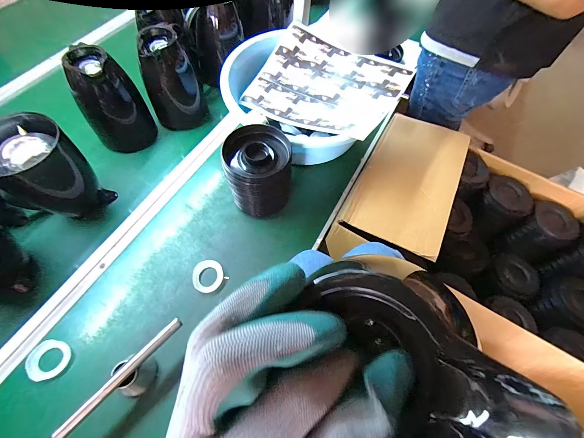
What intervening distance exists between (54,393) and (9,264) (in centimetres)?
23.5

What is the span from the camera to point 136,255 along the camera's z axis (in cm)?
55.9

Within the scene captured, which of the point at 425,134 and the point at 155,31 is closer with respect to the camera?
the point at 155,31

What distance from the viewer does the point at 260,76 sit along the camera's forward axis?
0.701m

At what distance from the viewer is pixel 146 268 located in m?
0.547

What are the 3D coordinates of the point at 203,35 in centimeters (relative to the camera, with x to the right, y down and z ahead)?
(-21.9, -45.3, 69.9)

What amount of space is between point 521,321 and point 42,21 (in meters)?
1.667

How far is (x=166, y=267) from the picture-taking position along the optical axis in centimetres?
55.3

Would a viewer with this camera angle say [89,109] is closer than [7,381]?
No

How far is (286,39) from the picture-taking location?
0.711 m

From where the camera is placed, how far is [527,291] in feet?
2.340

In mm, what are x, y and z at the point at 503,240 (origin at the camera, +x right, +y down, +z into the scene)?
(547, 55, 731)

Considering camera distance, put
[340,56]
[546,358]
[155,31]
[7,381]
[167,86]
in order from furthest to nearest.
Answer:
[340,56], [167,86], [155,31], [546,358], [7,381]

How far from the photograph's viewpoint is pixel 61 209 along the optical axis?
54.8cm

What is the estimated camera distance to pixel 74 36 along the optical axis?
103.4 cm

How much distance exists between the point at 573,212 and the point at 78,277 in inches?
45.39

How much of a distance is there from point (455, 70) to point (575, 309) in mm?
636

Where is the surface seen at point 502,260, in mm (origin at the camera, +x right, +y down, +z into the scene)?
(543, 106, 728)

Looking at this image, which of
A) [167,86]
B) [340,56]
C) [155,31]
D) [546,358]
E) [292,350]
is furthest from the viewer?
[340,56]

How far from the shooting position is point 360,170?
693 millimetres

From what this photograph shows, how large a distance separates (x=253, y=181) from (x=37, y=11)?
3.523 ft

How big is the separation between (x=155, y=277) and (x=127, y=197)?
21.7cm

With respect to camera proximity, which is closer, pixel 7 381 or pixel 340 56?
pixel 7 381
